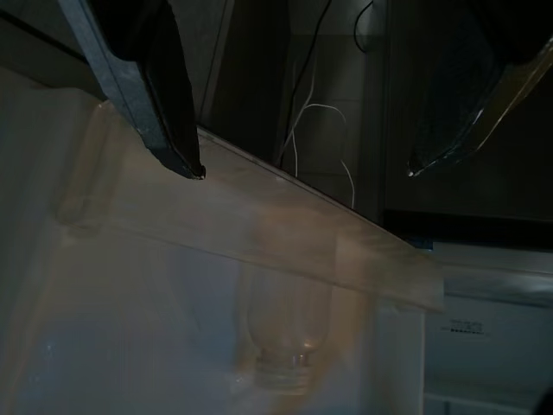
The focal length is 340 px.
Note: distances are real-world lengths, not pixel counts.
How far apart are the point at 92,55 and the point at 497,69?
78mm

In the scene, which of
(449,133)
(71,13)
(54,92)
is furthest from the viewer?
(54,92)

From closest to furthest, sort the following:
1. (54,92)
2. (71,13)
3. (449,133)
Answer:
(71,13)
(449,133)
(54,92)

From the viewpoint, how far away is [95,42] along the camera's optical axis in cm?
6.2

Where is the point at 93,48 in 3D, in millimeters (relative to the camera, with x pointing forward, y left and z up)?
(63, 33, 31)

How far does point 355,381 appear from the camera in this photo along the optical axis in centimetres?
37.4

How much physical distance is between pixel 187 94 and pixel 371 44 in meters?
0.839

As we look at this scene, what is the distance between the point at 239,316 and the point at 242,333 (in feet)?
0.043

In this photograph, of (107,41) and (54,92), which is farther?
(54,92)

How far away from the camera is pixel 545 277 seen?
527 millimetres

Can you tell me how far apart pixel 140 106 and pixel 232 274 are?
180mm

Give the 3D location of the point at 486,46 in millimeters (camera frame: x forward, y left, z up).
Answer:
(67, -43, 34)

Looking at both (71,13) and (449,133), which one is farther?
(449,133)

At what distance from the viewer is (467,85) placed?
0.075 meters

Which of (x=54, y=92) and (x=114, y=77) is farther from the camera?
(x=54, y=92)

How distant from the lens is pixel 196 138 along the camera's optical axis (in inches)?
4.19

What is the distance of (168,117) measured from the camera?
0.079m

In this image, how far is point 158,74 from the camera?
72mm

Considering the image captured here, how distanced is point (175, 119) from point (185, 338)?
175 mm

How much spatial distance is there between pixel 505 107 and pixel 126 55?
7.9 cm

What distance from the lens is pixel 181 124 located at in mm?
89

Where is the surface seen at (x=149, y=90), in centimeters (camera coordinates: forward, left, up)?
(7.1, 2.6, 2.6)

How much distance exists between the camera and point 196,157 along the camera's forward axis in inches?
4.18
